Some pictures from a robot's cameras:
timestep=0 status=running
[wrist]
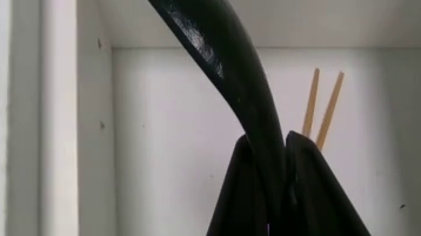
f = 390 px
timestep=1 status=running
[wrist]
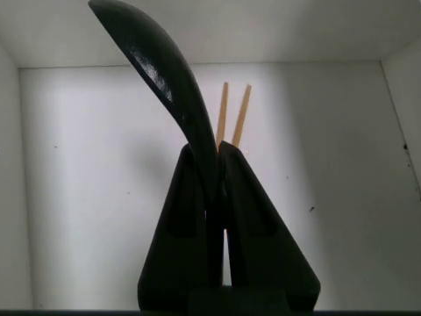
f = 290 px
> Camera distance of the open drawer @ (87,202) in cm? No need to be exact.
24 centimeters.
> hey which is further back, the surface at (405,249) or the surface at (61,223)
The surface at (405,249).
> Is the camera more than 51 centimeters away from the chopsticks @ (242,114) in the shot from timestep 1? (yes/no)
No.
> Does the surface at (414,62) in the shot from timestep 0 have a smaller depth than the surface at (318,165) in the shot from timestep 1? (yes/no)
No.
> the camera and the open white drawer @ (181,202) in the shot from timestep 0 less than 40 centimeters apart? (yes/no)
Yes.
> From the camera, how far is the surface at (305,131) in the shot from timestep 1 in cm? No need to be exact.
29 centimeters.
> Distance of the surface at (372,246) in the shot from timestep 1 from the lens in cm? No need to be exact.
28 centimeters.
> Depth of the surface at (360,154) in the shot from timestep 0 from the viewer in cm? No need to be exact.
33 centimeters.
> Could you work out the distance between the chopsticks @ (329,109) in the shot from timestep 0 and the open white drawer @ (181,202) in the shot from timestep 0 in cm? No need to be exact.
16 centimeters.
